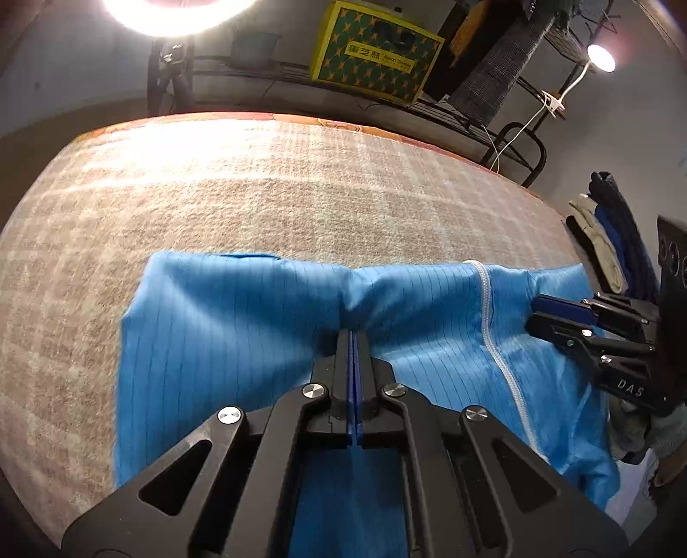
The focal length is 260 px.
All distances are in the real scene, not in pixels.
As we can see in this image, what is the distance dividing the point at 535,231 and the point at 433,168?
17.1 centimetres

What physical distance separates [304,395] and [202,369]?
0.041 m

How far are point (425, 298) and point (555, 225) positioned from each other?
0.400 metres

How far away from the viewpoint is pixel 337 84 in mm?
600

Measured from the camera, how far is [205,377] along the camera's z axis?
80mm

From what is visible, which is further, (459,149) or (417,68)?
(459,149)

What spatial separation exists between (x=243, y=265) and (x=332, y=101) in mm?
985

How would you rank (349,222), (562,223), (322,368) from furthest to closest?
1. (562,223)
2. (349,222)
3. (322,368)

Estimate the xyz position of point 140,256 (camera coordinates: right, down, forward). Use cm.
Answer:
(-11.8, -1.1, 12.1)

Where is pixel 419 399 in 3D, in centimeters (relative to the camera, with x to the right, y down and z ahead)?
(2.1, 3.5, 6.7)

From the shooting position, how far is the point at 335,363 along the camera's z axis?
0.288 ft

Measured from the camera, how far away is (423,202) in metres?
0.219

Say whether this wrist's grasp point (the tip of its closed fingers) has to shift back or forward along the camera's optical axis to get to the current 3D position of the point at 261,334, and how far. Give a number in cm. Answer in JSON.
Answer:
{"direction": "back", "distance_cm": 3.1}

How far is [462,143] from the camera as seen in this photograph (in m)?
1.046

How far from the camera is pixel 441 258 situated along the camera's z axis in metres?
0.185

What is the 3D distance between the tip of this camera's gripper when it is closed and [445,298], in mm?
57

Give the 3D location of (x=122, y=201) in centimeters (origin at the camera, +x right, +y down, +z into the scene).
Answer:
(-15.9, -5.3, 13.6)

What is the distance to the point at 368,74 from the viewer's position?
58.0 centimetres

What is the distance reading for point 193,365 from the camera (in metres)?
0.080

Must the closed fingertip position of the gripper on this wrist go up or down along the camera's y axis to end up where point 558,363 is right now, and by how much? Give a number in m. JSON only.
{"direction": "down", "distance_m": 0.028}

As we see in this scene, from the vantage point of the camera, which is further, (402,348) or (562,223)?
(562,223)

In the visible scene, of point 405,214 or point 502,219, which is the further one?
point 502,219

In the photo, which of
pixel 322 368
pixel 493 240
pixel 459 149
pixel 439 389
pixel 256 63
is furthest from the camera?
pixel 459 149

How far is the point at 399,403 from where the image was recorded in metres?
0.067

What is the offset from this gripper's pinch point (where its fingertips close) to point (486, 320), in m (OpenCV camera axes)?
(0.086, -0.007, 0.011)

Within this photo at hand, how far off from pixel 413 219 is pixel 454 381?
128mm
